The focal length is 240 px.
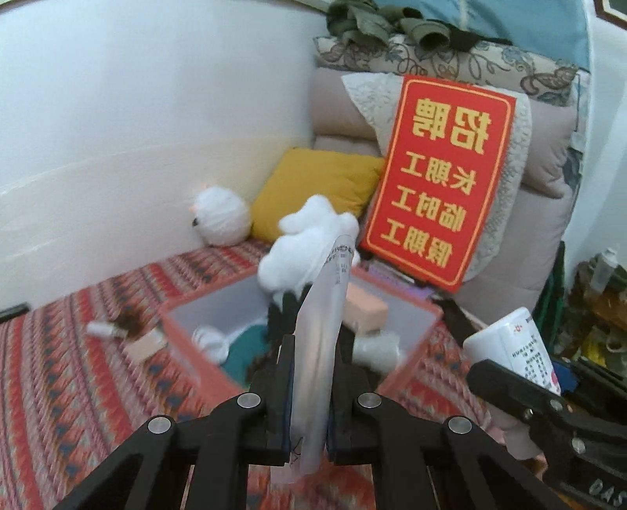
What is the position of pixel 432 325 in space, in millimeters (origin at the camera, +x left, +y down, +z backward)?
(-185, 90, -394)

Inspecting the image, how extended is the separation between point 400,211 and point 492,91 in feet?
1.258

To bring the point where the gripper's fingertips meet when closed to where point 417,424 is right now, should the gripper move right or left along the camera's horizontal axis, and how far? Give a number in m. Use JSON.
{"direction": "right", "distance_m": 0.030}

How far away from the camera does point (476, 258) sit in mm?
592

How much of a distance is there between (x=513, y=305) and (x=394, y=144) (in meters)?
0.516

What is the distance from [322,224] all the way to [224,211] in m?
0.347

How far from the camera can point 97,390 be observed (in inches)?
12.31

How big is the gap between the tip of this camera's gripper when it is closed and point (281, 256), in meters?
0.329

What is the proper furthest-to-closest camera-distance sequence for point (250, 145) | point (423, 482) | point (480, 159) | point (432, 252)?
point (250, 145)
point (432, 252)
point (480, 159)
point (423, 482)

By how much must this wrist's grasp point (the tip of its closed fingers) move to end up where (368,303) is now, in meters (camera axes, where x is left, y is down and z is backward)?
(-0.079, 0.017, -0.248)

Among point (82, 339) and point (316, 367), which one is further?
point (82, 339)

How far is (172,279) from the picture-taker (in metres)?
0.588

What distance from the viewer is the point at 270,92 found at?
74.3 cm

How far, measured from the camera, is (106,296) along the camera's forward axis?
504mm

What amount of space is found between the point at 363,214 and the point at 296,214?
0.335 meters

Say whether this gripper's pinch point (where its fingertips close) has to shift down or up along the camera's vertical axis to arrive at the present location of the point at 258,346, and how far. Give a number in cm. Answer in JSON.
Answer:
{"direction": "down", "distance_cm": 9.3}

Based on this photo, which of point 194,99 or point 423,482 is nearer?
point 423,482

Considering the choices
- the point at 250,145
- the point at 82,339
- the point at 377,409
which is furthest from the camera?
the point at 250,145

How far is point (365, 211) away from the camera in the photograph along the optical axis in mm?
766

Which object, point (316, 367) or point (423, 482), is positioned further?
point (316, 367)

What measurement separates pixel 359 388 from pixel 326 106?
0.875 m

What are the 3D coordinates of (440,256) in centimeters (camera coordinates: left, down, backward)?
(-30.6, -2.5, -61.3)

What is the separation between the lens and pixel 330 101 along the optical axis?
748 mm

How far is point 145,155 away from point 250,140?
1.069 feet

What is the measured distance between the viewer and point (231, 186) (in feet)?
2.599

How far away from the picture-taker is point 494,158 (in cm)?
47.0

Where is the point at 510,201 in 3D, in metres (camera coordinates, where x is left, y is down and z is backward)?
(-0.448, -0.149, -0.500)
